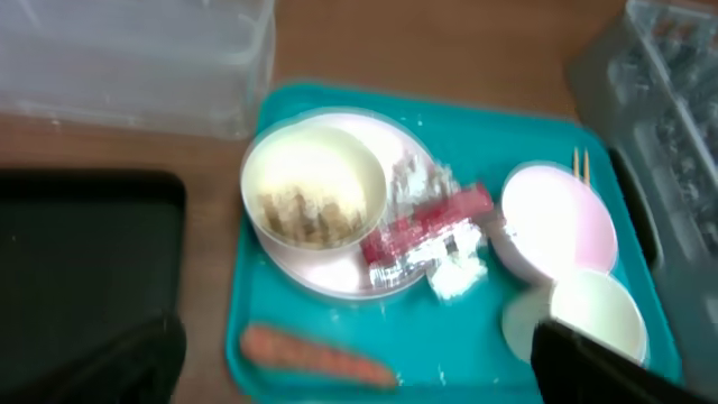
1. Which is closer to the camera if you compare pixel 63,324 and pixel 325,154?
pixel 63,324
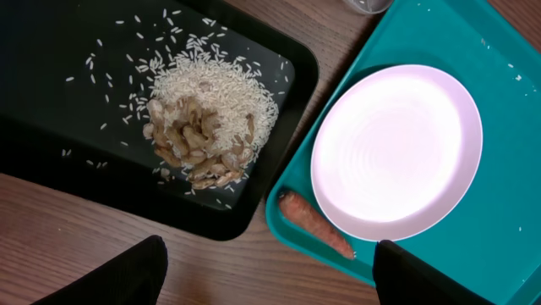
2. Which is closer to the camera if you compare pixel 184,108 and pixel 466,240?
pixel 184,108
